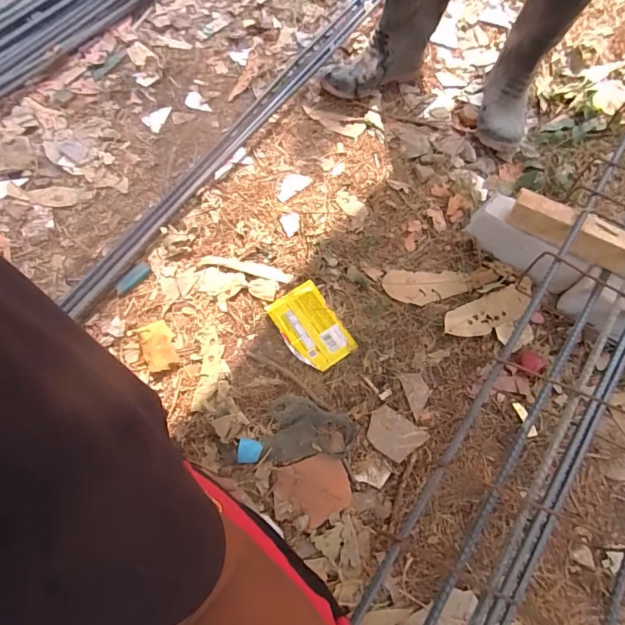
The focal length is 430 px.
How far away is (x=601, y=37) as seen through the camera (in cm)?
105.4

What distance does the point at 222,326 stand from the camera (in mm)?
727

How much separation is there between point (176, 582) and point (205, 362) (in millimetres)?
495

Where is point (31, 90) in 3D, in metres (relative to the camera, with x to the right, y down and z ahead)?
(-0.545, -0.431, 0.839)

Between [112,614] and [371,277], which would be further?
[371,277]

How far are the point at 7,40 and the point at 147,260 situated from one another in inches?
22.41

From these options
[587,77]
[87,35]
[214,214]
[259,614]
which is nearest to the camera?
[259,614]

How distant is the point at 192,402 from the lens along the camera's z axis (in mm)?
663

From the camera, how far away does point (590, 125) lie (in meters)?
0.922

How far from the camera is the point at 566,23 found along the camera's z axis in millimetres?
769

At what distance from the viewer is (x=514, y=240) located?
759 mm

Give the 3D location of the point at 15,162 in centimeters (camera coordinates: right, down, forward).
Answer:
(-53.9, -27.2, 78.4)

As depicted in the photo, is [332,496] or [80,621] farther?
[332,496]

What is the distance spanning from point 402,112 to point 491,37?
36.1 centimetres

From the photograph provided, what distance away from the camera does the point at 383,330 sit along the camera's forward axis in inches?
28.24

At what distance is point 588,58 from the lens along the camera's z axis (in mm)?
1022

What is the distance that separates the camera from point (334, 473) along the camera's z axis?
2.053ft

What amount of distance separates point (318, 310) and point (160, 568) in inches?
21.60

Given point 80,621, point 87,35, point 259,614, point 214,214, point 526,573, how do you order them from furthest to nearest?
point 87,35 → point 214,214 → point 526,573 → point 259,614 → point 80,621

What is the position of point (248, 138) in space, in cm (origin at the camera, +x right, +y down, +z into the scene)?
(-12.8, -34.8, 86.5)

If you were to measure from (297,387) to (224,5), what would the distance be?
0.893 meters

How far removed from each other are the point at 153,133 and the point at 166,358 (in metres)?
0.467

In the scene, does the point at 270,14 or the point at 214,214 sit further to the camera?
the point at 270,14
